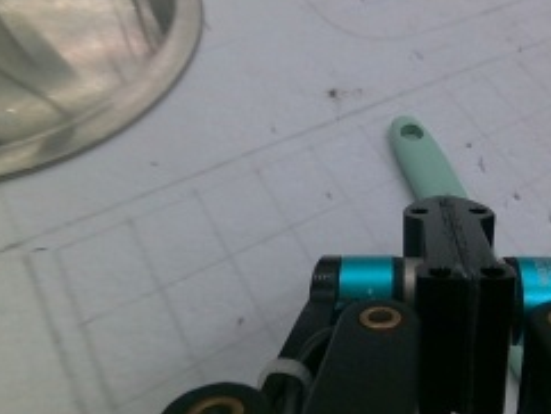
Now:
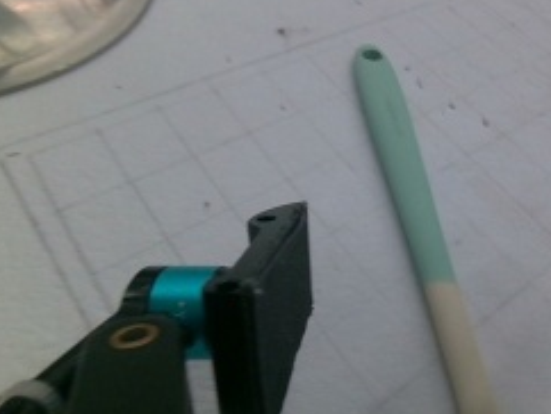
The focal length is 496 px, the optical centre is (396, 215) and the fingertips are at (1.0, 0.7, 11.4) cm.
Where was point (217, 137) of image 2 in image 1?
[256, 232]
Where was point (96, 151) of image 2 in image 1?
[126, 247]
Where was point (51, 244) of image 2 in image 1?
[72, 367]
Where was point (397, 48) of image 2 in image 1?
[458, 118]
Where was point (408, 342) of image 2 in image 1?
out of view
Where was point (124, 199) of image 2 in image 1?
[152, 310]
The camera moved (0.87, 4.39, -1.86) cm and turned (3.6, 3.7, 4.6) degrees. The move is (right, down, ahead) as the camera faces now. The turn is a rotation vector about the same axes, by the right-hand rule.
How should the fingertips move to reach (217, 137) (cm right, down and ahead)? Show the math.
In image 1: (256, 232)
Lens distortion: small
Without the rotation = (256, 232) rotated by (-3.6, -3.7, -4.6) degrees = (223, 277)
Disparity in y = 277 - 137 = 140 px
Pixels from centre = 277 - 215 = 62 px
Depth = (focal length * move down - pixels from centre * move ahead) / disparity = (496 * 4.39 - 62 * (-1.86)) / 140 = (2177.44 - (-115.32)) / 140 = 2292.76 / 140 = 16.4 cm
Right of the camera = (x - centre x) * depth / focal length = (217 - 396) * 16.4 / 496 = -5.9 cm
Down from the camera = (y - centre y) * depth / focal length = (137 - 215) * 16.4 / 496 = -2.6 cm
From the fingertips = (right, down, depth) - fingertips = (-5.9, -2.6, 16.4) - (1.0, 0.7, 11.4) = (-6.9, -3.3, 5.0) cm
Between the fingers? no
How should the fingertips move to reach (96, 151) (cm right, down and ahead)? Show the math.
In image 1: (126, 247)
Lens distortion: small
Without the rotation = (126, 247) rotated by (-3.6, -3.7, -4.6) degrees = (86, 304)
Disparity in y = 304 - 151 = 153 px
Pixels from centre = 304 - 215 = 89 px
Depth = (focal length * move down - pixels from centre * move ahead) / disparity = (496 * 4.39 - 89 * (-1.86)) / 153 = (2177.44 - (-165.54)) / 153 = 2342.98 / 153 = 15.3 cm
Right of the camera = (x - centre x) * depth / focal length = (96 - 396) * 15.3 / 496 = -9.3 cm
Down from the camera = (y - centre y) * depth / focal length = (151 - 215) * 15.3 / 496 = -2.0 cm
From the fingertips = (right, down, depth) - fingertips = (-9.3, -2.0, 15.3) - (1.0, 0.7, 11.4) = (-10.3, -2.7, 3.9) cm
Between the fingers? no
